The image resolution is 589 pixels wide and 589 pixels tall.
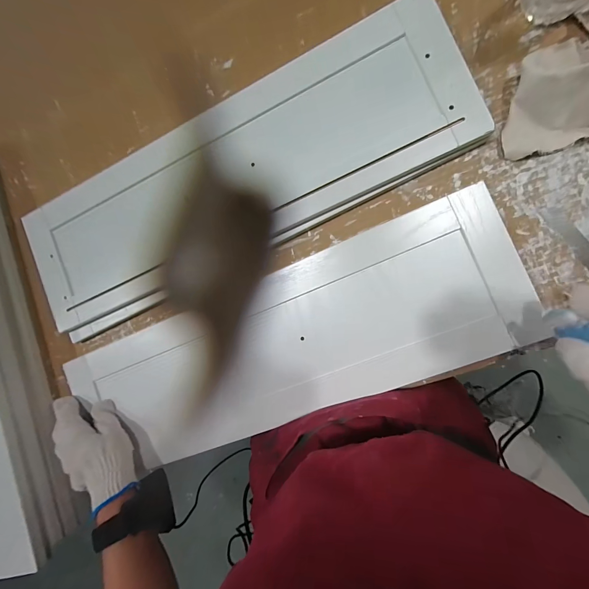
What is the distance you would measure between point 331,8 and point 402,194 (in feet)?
0.817

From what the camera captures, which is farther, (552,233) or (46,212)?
(46,212)

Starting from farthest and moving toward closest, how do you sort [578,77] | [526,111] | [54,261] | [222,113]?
[54,261]
[222,113]
[526,111]
[578,77]

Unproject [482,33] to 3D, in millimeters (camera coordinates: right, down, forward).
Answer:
(211, -293, 323)

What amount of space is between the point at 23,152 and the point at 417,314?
2.008 ft

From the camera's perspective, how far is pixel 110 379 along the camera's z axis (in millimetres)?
404

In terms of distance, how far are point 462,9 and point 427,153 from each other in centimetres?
17.8

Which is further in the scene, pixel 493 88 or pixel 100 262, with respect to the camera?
pixel 100 262

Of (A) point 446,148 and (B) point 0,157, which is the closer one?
(A) point 446,148

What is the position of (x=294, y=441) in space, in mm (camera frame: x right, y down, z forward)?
(0, 152, 298)

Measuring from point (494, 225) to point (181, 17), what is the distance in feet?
1.607

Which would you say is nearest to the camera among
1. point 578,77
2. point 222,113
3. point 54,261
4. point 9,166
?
point 578,77

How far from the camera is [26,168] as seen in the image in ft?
1.446

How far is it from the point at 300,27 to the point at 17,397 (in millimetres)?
599

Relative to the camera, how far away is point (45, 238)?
40.0 centimetres

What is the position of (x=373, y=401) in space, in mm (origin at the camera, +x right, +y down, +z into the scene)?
(85, 114, 308)

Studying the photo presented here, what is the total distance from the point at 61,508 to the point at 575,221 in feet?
2.433

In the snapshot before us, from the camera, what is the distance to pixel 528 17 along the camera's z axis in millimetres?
310

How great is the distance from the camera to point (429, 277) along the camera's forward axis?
0.323 m

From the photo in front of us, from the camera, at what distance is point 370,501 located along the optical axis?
0.171 metres

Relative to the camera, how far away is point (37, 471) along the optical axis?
1.272ft

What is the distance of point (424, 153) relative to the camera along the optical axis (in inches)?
12.23

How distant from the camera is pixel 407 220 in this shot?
32.4cm
